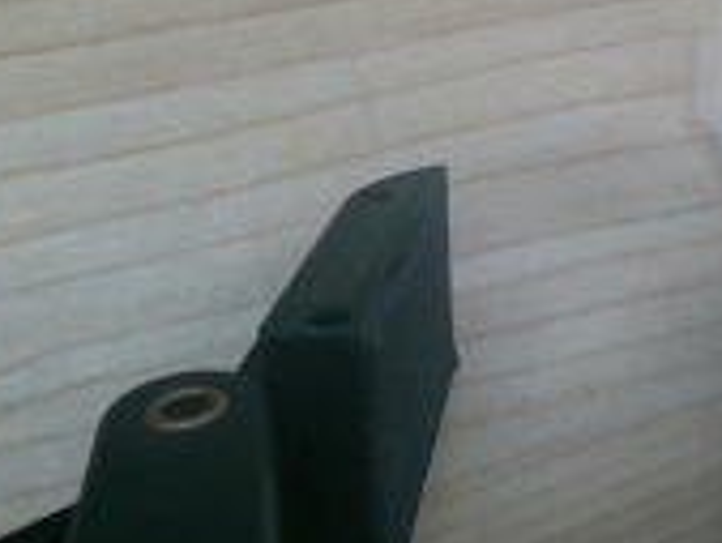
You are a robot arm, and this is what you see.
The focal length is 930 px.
foreground pick, the surface at x=296, y=6 vs the surface at x=467, y=357	the surface at x=467, y=357
the surface at x=399, y=515 distance from viewpoint	8 centimeters
the surface at x=249, y=331 z distance from camera	12 centimeters
lens-to-surface at x=711, y=228 distance	11 centimeters
